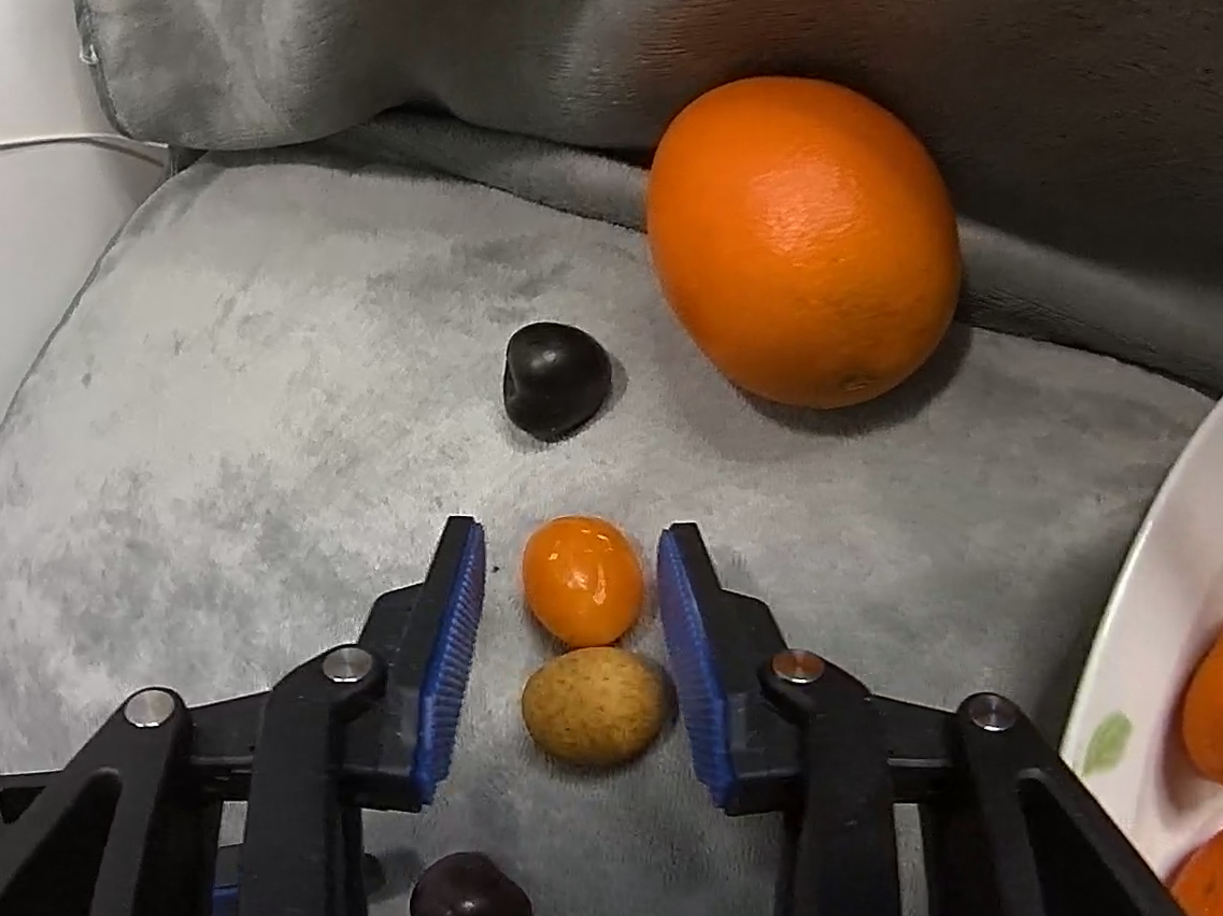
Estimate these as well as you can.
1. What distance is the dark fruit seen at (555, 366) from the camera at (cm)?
~15.0 centimetres
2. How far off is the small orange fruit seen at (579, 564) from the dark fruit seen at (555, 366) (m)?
~0.046 metres
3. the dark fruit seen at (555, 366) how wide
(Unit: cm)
~2.5 centimetres
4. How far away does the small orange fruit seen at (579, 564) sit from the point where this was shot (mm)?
~126 millimetres
